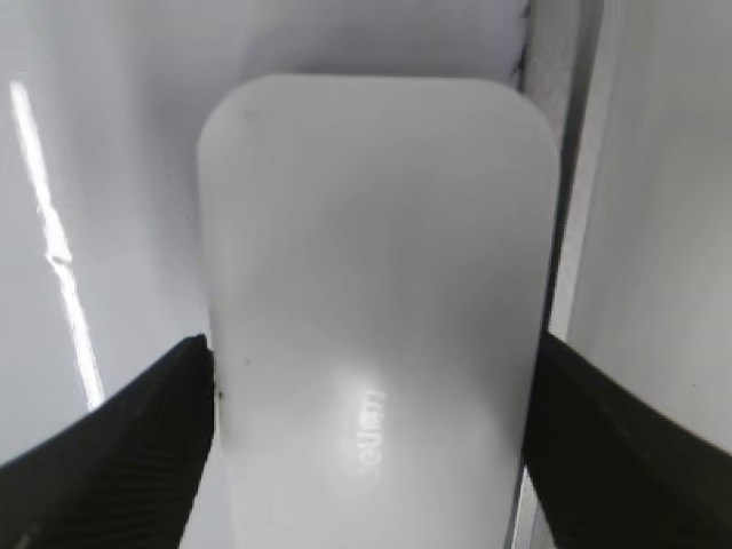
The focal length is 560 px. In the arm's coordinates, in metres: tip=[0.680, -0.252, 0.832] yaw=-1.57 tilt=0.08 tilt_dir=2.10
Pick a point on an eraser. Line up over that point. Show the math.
Eraser: pixel (373, 356)
Going straight down, the gripper lands at: (363, 371)
Offset right in the image: about 0.002 m
Offset up in the image: about 0.013 m
Image right, in the arm's axes = (cos(yaw), sin(yaw)) = (cos(-1.57), sin(-1.57)) = (0.001, -1.000)
Image up, in the arm's axes = (-sin(yaw), cos(yaw)) = (1.000, 0.001)
Move = offset right * image right + offset up * image up = 0.002 * (0.001, -1.000) + 0.013 * (1.000, 0.001) = (0.013, -0.002) m
Target = tip + move = (0.680, -0.252) + (0.013, -0.002) = (0.693, -0.254) m
Length of the move = sqrt(0.013^2 + (-0.002)^2) = 0.013 m
Lined up already (within 0.02 m)? 0.013 < 0.02, so yes
